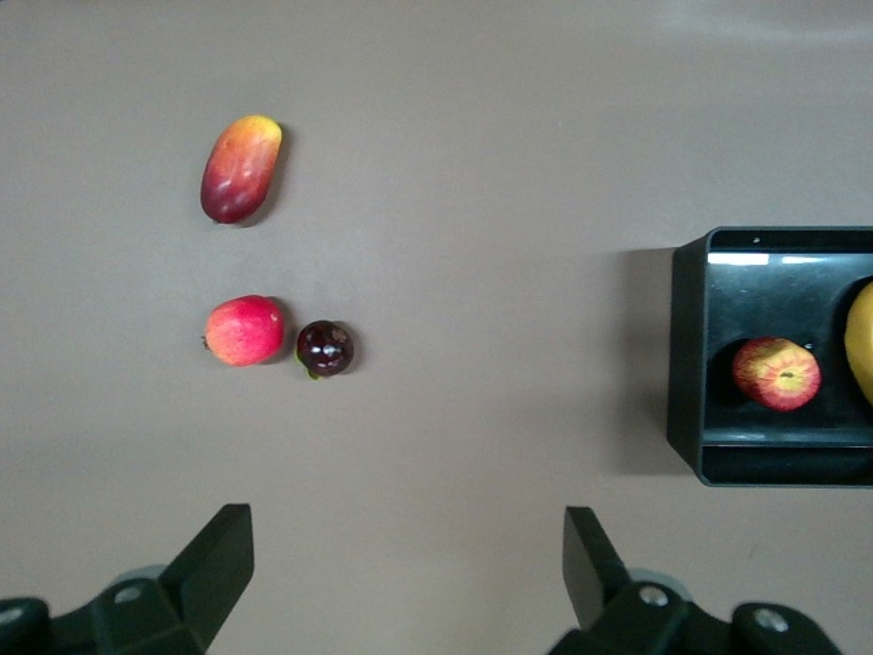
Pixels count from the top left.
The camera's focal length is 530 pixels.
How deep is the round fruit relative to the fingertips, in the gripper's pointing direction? roughly 37.9 cm
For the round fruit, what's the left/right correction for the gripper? left: 19.1 cm
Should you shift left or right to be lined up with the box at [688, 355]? right
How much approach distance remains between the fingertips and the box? roughly 36.2 cm
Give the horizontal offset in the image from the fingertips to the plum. left: 11.2 cm
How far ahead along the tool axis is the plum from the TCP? roughly 38.8 cm
